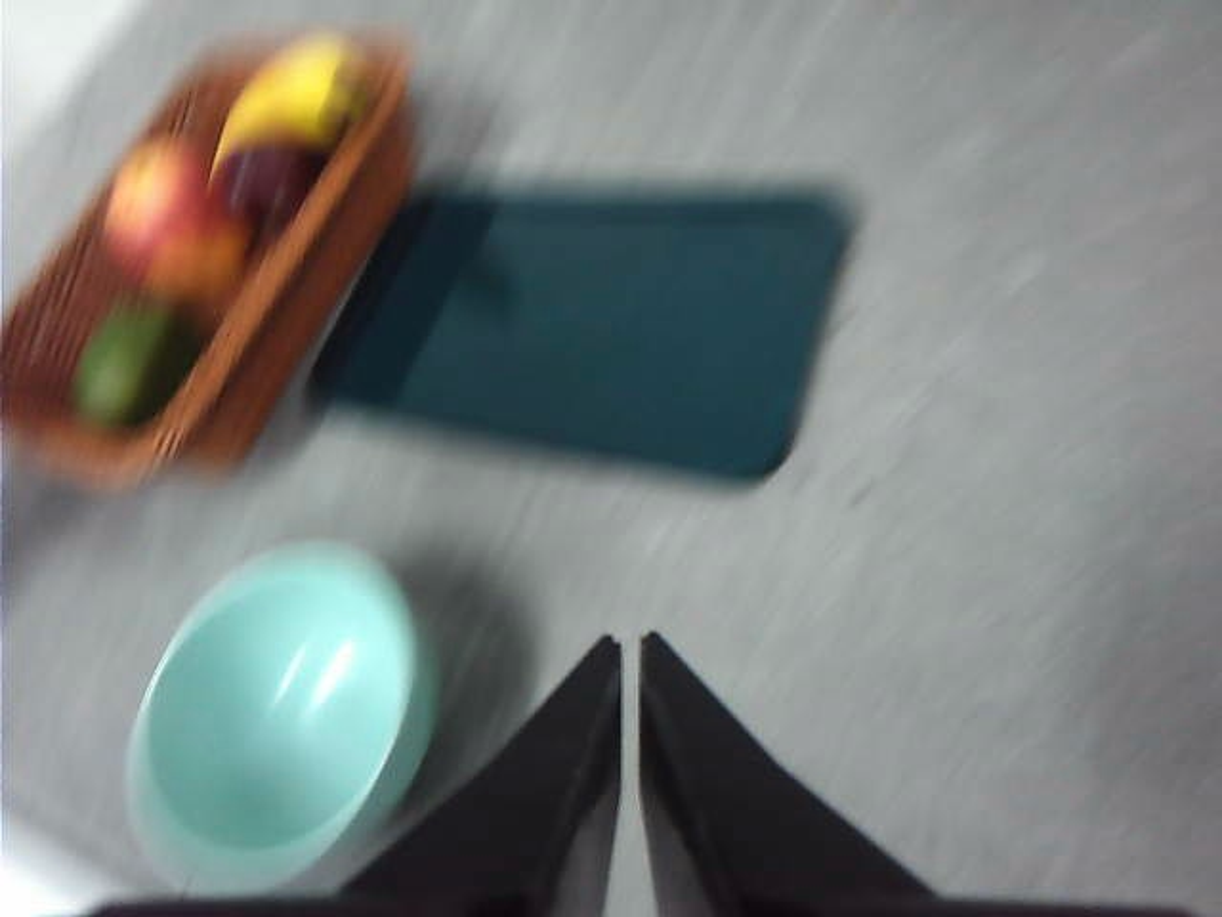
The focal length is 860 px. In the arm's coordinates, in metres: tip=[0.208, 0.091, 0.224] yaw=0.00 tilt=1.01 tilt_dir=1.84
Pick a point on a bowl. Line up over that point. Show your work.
Bowl: at (279, 711)
Where the gripper would land: (863, 873)
Error right in the picture ≈ -0.235 m
Error up in the picture ≈ 0.070 m
Picture right, in the arm's axes = (cos(yaw), sin(yaw)) = (cos(0.00), sin(0.00)) = (1.000, 0.000)
Picture up, in the arm's axes = (-sin(yaw), cos(yaw)) = (0.000, 1.000)
Move = error right × picture right + error up × picture up = -0.235 × (1.000, 0.000) + 0.070 × (0.000, 1.000) = (-0.235, 0.070) m
Target = tip + move = (0.208, 0.091) + (-0.235, 0.070) = (-0.027, 0.161) m
Length of the move = √((-0.235)² + 0.070²) = 0.245 m
Lined up to begin with (within 0.02 m)? 0.245 ≥ 0.02, so no
